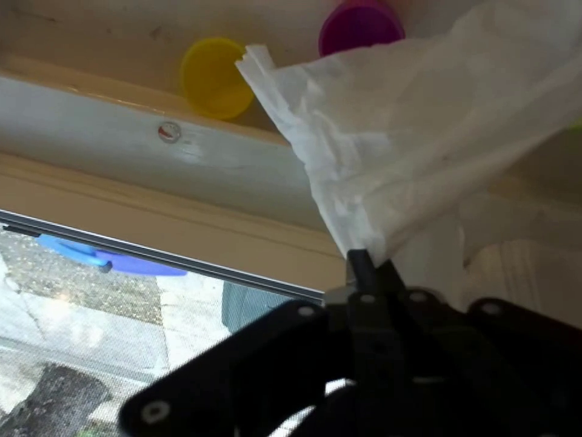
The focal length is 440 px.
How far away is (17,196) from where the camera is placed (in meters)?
0.371

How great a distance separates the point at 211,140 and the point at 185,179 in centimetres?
4.9

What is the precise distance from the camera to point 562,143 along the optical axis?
0.372 m

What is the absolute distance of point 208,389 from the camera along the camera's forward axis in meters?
0.088

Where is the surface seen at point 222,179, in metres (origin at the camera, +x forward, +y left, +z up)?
(0.370, 0.057, 0.032)

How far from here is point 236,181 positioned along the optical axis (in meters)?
0.368

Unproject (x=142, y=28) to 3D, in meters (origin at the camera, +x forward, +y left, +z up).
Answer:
(0.369, 0.123, 0.157)

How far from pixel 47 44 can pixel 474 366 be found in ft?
1.439

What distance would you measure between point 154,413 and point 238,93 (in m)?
0.323

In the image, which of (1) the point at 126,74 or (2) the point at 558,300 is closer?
(2) the point at 558,300

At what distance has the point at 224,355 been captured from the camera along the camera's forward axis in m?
0.098

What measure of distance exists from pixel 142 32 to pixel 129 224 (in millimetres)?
160

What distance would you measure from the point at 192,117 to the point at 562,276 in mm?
309

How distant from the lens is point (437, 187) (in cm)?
15.7

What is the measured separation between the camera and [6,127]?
370 mm

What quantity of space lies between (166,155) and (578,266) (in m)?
0.337

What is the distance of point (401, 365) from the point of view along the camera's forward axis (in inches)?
3.59

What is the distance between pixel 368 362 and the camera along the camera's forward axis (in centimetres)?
9.1

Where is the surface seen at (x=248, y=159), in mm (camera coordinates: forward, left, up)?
(352, 34, 46)
